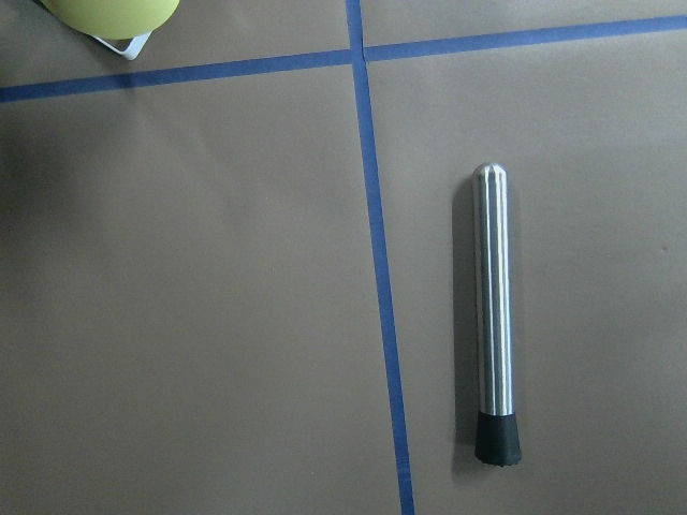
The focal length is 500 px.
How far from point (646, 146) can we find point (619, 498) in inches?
10.40

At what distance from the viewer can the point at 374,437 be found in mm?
366

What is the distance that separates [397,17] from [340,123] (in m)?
0.081

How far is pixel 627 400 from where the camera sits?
37.2 cm

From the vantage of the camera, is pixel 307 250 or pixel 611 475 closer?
pixel 307 250

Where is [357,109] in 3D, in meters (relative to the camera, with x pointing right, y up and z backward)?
(0.010, 0.104, -0.345)

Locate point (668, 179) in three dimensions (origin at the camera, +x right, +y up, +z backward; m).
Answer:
(0.233, 0.058, -0.358)

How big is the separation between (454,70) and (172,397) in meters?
0.304

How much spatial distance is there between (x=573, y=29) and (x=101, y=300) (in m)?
0.379

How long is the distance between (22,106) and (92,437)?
23.5 centimetres

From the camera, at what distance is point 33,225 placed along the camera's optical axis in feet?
1.123

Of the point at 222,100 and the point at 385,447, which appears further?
the point at 385,447

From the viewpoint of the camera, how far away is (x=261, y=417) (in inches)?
14.22

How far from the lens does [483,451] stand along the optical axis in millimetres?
351

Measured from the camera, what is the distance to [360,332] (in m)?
0.359

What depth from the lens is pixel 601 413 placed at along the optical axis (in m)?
0.372

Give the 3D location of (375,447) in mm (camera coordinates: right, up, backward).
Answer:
(23, -138, -367)

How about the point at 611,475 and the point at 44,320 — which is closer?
the point at 44,320

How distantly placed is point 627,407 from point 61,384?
16.25 inches

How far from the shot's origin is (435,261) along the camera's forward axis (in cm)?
35.6

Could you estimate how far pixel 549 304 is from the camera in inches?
14.28
